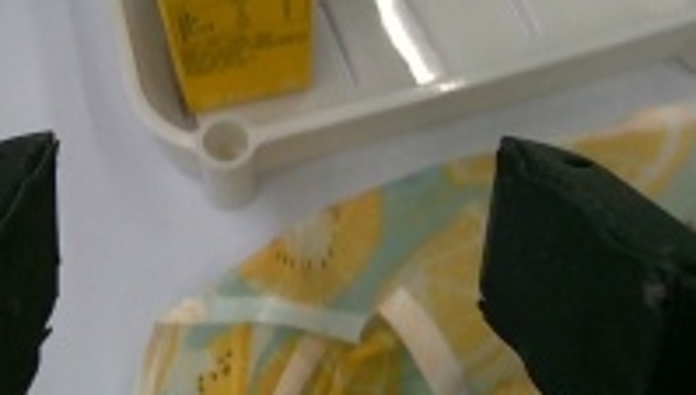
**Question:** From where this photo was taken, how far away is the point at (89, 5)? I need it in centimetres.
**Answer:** 26.2 centimetres

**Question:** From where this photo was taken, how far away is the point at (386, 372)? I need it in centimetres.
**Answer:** 18.1 centimetres

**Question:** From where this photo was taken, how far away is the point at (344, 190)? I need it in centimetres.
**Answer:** 24.5 centimetres

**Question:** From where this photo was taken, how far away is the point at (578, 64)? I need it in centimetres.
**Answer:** 23.8 centimetres

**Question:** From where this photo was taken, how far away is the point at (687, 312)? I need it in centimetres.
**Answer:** 7.5 centimetres

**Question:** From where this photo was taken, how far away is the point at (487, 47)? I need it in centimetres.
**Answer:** 26.5 centimetres

